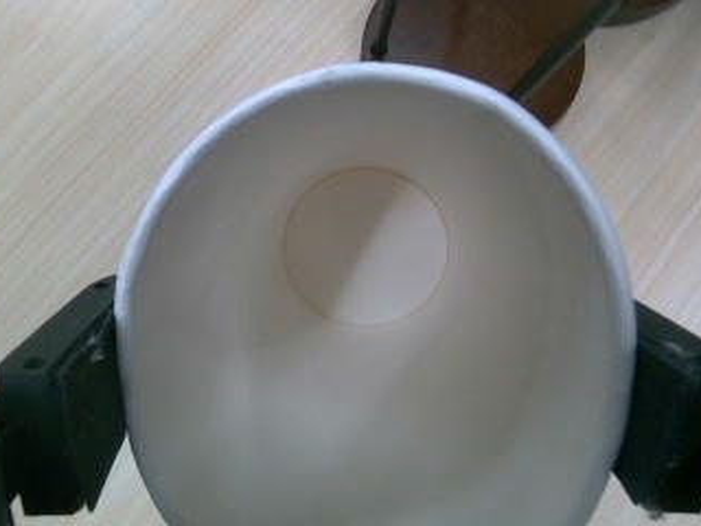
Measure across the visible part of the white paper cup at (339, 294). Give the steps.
Actual size ≈ 7.5 cm
Edge pixels: (117, 294), (629, 294)
Size in pixels = 629 - 117 = 512 px
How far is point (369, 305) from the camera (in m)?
0.16
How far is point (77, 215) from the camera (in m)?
0.24
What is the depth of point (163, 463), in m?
0.08
